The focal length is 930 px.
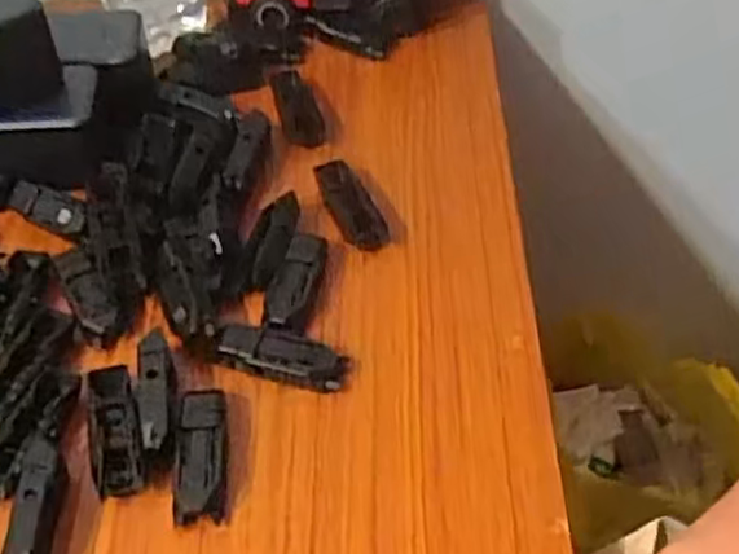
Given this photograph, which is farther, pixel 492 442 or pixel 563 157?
pixel 563 157

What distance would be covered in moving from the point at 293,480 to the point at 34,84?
0.254 m

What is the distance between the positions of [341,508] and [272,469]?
0.036m

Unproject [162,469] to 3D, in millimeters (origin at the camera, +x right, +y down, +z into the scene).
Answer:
(-90, 84, 408)

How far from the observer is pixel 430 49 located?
2.000ft

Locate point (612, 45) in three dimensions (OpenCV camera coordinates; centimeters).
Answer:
(19.0, -18.0, 72.8)

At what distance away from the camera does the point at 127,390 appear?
17.23 inches

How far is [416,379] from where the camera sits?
44.8cm

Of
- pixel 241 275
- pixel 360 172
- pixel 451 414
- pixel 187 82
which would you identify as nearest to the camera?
pixel 451 414

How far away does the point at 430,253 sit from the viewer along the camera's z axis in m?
0.501

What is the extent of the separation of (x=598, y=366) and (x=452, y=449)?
0.502 m

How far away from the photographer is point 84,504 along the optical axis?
41.0 cm

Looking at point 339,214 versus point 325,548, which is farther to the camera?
point 339,214

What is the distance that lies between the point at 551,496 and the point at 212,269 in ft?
0.659

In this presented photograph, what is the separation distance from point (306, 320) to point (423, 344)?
0.196 ft

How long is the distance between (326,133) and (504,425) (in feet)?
0.727

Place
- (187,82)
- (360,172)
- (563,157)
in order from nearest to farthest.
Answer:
(360,172)
(187,82)
(563,157)

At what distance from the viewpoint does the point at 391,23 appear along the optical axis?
0.619m

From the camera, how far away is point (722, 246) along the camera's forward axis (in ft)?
2.894

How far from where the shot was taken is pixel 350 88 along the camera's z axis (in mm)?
592

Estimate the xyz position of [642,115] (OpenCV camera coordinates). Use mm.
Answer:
(232, -137, 792)

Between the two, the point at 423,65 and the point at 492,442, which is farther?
the point at 423,65

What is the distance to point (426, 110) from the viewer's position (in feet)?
1.870
